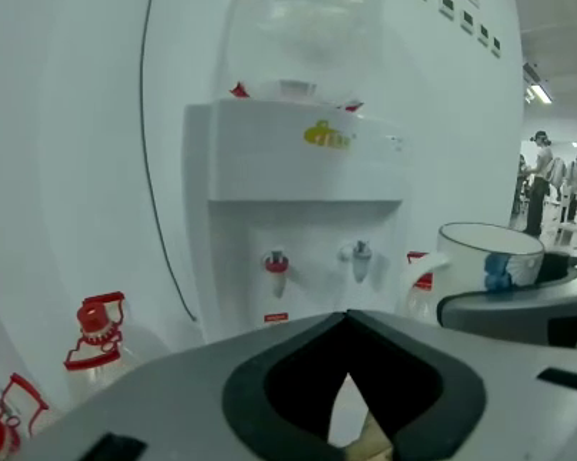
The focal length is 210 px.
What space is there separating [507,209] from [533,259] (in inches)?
52.75

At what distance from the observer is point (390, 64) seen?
452 mm

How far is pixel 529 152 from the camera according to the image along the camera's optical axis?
273.5cm

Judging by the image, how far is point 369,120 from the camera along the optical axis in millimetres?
216

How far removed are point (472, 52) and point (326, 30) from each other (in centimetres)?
84.1

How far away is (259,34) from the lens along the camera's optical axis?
226mm

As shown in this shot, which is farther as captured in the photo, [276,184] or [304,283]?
[304,283]

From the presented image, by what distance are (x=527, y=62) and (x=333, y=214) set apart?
16.216ft

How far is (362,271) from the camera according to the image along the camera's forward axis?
0.263m

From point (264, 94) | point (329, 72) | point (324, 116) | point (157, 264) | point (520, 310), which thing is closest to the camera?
point (520, 310)

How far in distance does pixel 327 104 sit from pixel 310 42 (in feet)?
0.296

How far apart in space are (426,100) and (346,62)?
48.4 cm

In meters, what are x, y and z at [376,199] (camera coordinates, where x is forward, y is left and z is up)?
(0.250, -0.108, 0.039)

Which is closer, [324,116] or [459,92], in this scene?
[324,116]

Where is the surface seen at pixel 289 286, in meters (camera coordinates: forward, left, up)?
(0.296, 0.000, -0.076)

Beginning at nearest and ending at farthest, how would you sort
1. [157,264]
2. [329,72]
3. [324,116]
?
[324,116] → [329,72] → [157,264]

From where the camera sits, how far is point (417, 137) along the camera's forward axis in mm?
546

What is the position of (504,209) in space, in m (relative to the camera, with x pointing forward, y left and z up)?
(0.810, -1.181, 0.088)

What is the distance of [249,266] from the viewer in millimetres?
273

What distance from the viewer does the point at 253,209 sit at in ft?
0.822

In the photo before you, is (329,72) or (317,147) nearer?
(317,147)

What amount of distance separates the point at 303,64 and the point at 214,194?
0.662 feet

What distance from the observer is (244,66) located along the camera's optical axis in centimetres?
26.2
